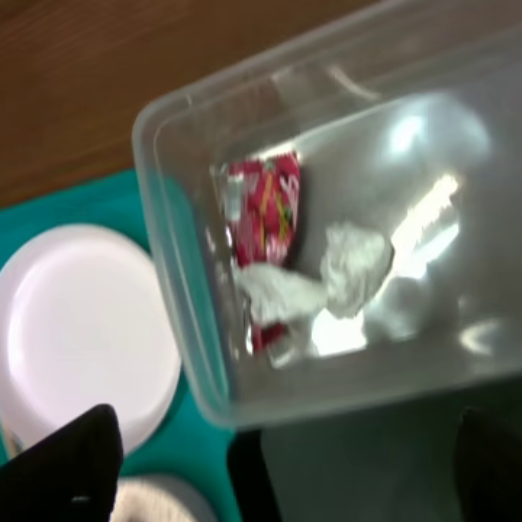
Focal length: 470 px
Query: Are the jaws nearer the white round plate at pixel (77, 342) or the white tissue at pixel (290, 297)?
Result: the white tissue
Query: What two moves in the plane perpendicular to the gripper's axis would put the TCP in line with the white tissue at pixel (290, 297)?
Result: 0.3 cm right and 7.2 cm down
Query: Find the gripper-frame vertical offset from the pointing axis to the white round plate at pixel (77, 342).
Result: 15.0 cm down
